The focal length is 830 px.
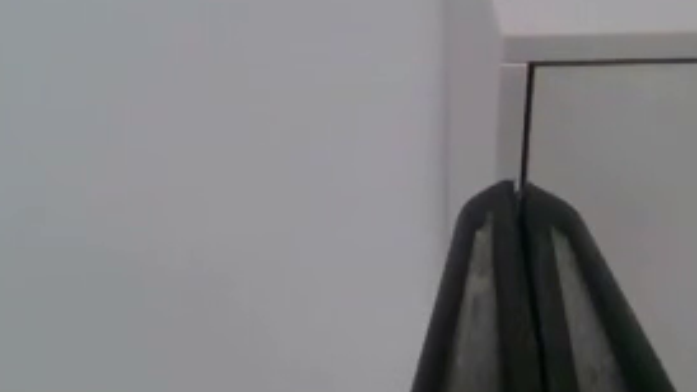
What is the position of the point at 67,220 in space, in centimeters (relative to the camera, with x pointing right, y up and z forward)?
(-17.2, -1.6, 53.9)

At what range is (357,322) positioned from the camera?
57.7cm

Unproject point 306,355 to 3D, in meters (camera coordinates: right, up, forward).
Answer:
(-0.029, -0.114, 0.596)

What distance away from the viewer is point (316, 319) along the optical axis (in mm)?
577

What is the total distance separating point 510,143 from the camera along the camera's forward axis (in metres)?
0.236

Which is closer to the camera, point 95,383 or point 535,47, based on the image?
point 535,47

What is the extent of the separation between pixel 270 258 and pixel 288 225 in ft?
0.096

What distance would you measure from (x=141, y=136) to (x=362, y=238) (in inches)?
5.77

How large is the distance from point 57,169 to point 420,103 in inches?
8.70

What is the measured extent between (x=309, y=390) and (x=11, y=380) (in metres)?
0.210

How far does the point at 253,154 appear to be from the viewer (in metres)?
0.509

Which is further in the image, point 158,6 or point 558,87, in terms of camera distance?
point 158,6

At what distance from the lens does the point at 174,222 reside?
1.764 feet

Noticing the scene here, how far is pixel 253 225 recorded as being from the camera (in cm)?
53.6

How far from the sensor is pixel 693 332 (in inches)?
11.03

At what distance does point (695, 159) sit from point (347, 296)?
0.349 meters

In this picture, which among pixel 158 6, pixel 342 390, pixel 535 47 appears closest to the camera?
pixel 535 47

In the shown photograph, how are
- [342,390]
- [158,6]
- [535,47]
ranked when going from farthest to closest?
[342,390]
[158,6]
[535,47]

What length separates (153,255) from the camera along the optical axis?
0.551m

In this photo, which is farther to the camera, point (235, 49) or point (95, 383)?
point (95, 383)

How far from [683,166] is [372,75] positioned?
0.258 m

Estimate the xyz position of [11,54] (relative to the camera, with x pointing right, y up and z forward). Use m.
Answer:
(-0.182, 0.076, 0.483)

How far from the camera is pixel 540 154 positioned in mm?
238
